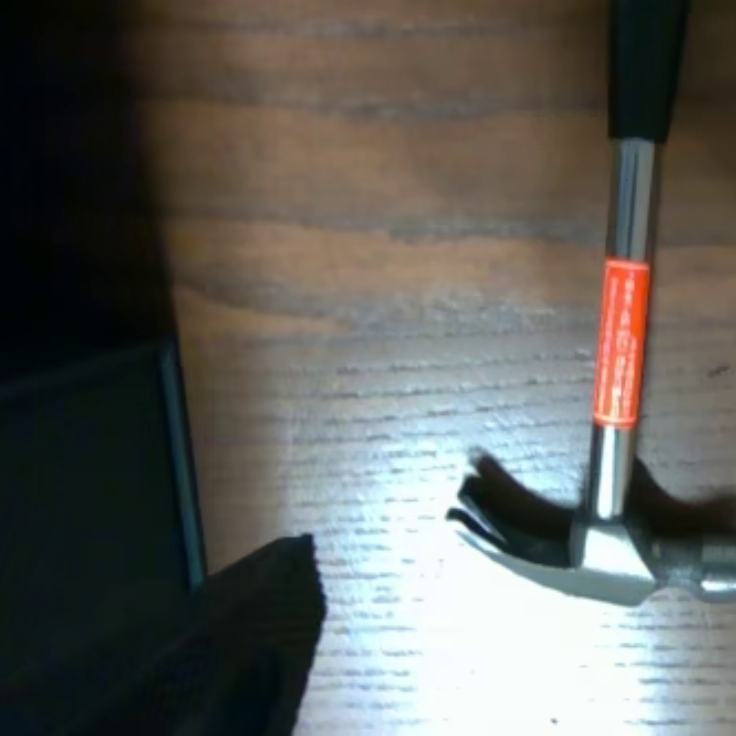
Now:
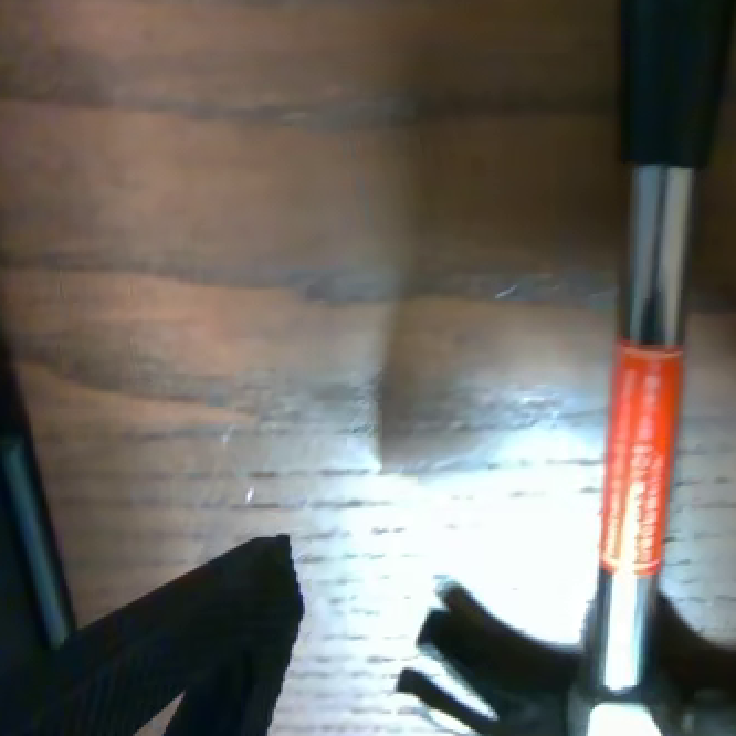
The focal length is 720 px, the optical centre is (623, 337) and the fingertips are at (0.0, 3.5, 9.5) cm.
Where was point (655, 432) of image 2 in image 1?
[632, 321]
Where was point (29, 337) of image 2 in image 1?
[186, 267]
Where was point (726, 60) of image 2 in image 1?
[679, 64]
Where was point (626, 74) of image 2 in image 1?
[613, 73]
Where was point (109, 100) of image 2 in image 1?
[260, 100]
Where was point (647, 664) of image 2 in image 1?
[627, 500]
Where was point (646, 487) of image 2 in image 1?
[626, 361]
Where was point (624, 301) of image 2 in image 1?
[610, 234]
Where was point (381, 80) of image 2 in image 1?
[446, 88]
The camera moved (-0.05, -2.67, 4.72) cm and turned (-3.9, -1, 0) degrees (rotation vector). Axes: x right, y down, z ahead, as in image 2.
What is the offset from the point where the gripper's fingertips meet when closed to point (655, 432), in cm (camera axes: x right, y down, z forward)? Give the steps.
In image 1: (632, 321)
Lens distortion: small
With the camera's turn undone = (632, 321) rotated by (3.9, 1, 0) degrees = (645, 272)
Parallax in y = 272 − 432 = -160 px
Pixels from centre = 272 − 337 = -65 px
Depth = (focal length × move down − pixels from centre × move ahead) / parallax = (720 × (-2.67) − (-65) × 4.72) / (-160) = (-1922.4 − (-306.8)) / (-160) = -1615.6 / (-160) = 10.1 cm
Right of the camera = (x − centre x) × depth / focal length = (655 − 623) × 10.1 / 720 = 0.4 cm
Down from the camera = (y − centre y) × depth / focal length = (432 − 337) × 10.1 / 720 = 1.3 cm
Offset = (right, down, depth) − fingertips = (0.4, 1.3, 10.1) − (0.0, 3.5, 9.5) = (0.4, -2.2, 0.6) cm
If I closed now, would that point be between the fingertips? maybe
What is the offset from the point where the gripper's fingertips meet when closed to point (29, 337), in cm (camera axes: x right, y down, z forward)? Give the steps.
In image 1: (186, 267)
Lens distortion: small
With the camera's turn undone = (186, 267) rotated by (3.9, 1, 0) degrees = (199, 218)
Parallax in x = 199 − 29 = 170 px
Pixels from centre = 199 − 623 = -424 px
Depth = (focal length × move right − pixels from centre × move ahead) / parallax = (720 × (-0.05) − (-424) × 4.72) / 170 = (-36 − (-2001.28)) / 170 = 1965.28 / 170 = 11.6 cm
Right of the camera = (x − centre x) × depth / focal length = (29 − 623) × 11.6 / 720 = -9.6 cm
Down from the camera = (y − centre y) × depth / focal length = (337 − 337) × 11.6 / 720 = 0.0 cm
Offset = (right, down, depth) − fingertips = (-9.6, 0.0, 11.6) − (0.0, 3.5, 9.5) = (-9.6, -3.5, 2.1) cm
If I closed now, would that point be between the fingertips? no
